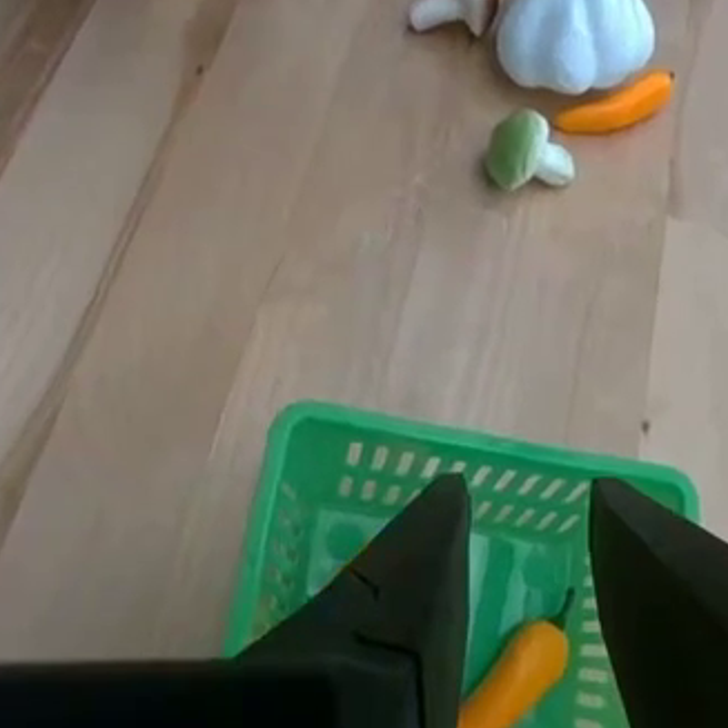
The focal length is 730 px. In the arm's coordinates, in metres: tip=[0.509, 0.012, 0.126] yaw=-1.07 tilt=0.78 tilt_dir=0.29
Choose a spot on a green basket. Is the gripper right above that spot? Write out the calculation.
Green basket: pixel (337, 493)
Going straight down, the gripper lands at: (413, 600)
Offset right in the picture ≈ -0.026 m
Offset up in the picture ≈ 0.028 m
Picture right, in the arm's axes = (cos(yaw), sin(yaw)) = (cos(-1.07), sin(-1.07)) = (0.480, -0.877)
Picture up, in the arm's axes = (-sin(yaw), cos(yaw)) = (0.877, 0.480)
Move = offset right · picture right + offset up · picture up = -0.026 · (0.480, -0.877) + 0.028 · (0.877, 0.480) = (0.012, 0.036) m
New position = tip + move = (0.509, 0.012) + (0.012, 0.036) = (0.521, 0.048) m
Distance to move = √(0.012² + 0.036²) = 0.038 m
Lined up (within 0.02 m)? 0.038 ≥ 0.02, so no
